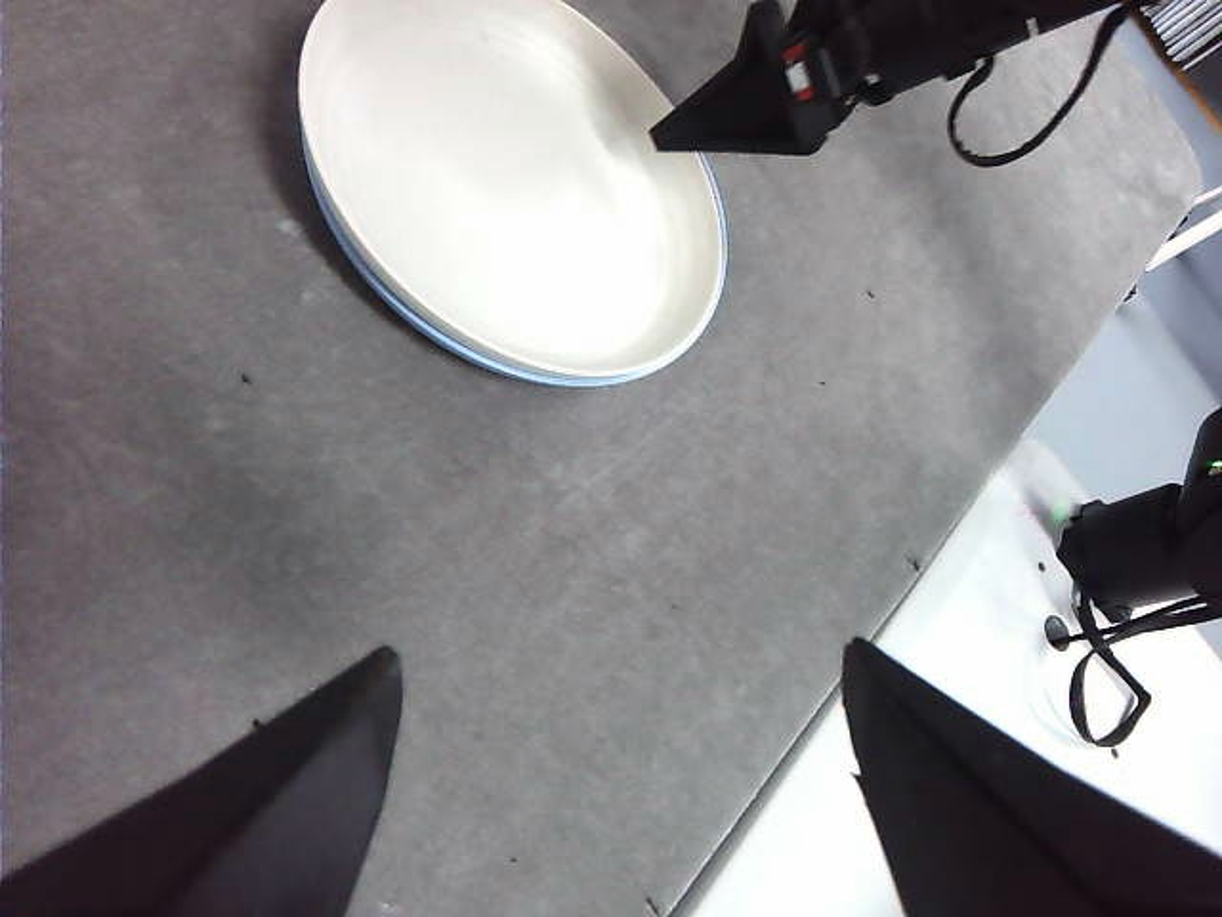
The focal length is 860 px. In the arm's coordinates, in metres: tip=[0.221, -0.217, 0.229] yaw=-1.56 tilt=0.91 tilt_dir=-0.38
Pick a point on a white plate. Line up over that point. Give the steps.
White plate: at (489, 172)
Where the gripper would land: (364, 798)
Error right in the picture: about 0.019 m
Error up in the picture: about 0.267 m
Picture right, in the arm's axes = (cos(yaw), sin(yaw)) = (cos(-1.56), sin(-1.56)) = (0.011, -1.000)
Picture up, in the arm's axes = (-sin(yaw), cos(yaw)) = (1.000, 0.011)
Move = error right * picture right + error up * picture up = 0.019 * (0.011, -1.000) + 0.267 * (1.000, 0.011) = (0.267, -0.016) m
Target = tip + move = (0.221, -0.217) + (0.267, -0.016) = (0.488, -0.233) m
Distance to move = sqrt(0.267^2 + (-0.016)^2) = 0.267 m
Lined up before moving (within 0.02 m)? 0.267 >= 0.02, so no
